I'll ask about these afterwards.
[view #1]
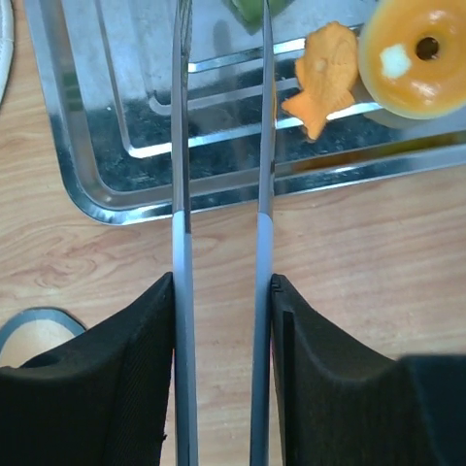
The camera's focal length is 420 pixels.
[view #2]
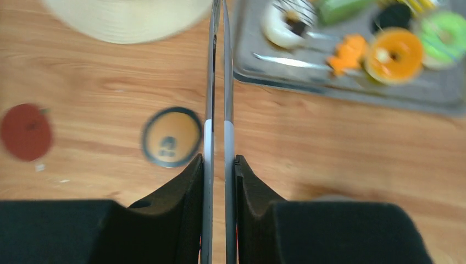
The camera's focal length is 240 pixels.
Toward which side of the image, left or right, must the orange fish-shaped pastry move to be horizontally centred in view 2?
left
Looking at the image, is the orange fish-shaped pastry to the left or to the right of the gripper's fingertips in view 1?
right
